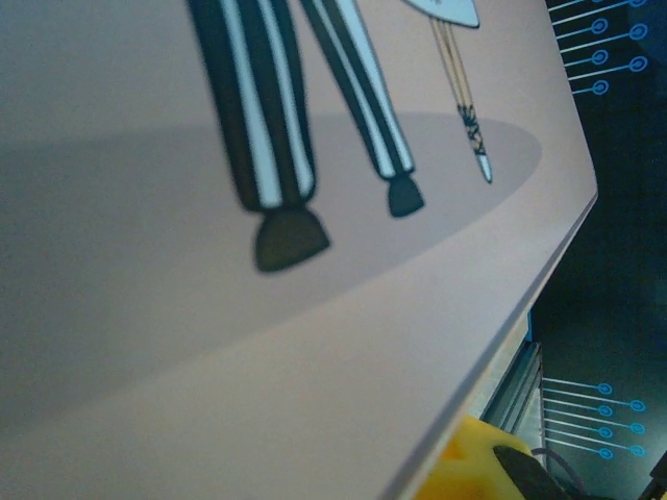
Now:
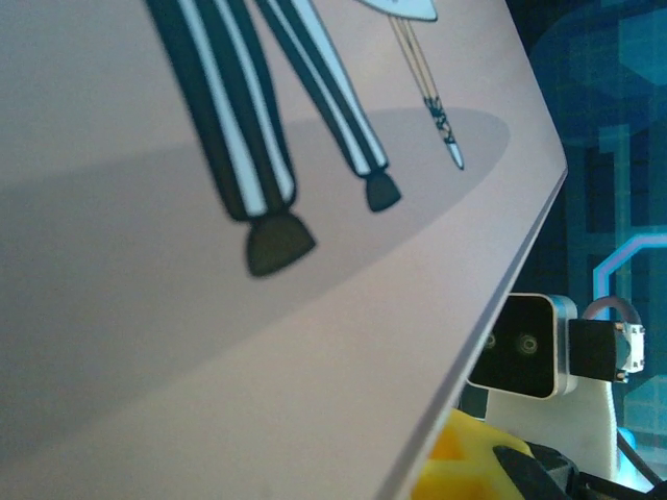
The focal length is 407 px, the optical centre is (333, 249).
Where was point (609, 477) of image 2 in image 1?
out of view
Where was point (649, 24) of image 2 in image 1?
out of view
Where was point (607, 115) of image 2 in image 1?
out of view
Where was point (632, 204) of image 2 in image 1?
out of view
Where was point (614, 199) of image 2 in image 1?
out of view
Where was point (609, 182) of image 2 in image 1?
out of view
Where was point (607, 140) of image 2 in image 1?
out of view
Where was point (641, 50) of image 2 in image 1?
out of view
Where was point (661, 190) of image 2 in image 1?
out of view
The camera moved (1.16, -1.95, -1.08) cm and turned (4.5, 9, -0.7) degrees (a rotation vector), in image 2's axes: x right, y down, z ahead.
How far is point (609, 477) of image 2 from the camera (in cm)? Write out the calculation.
Match in image 1: out of view, so can't triangulate
Estimated depth ≈ 14.8 cm
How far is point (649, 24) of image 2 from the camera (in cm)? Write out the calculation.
Match in image 1: out of view, so can't triangulate
Estimated depth ≈ 49.5 cm
